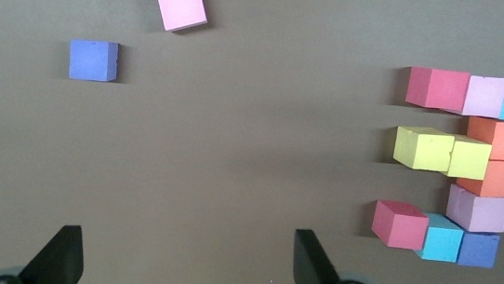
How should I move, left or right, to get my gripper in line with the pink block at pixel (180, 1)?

Left.

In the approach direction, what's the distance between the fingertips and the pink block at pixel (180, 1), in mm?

Approximately 382 mm.

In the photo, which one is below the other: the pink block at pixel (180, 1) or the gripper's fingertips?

The gripper's fingertips.

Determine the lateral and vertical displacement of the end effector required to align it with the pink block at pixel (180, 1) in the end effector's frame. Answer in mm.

Left: 35 mm, then up: 191 mm.

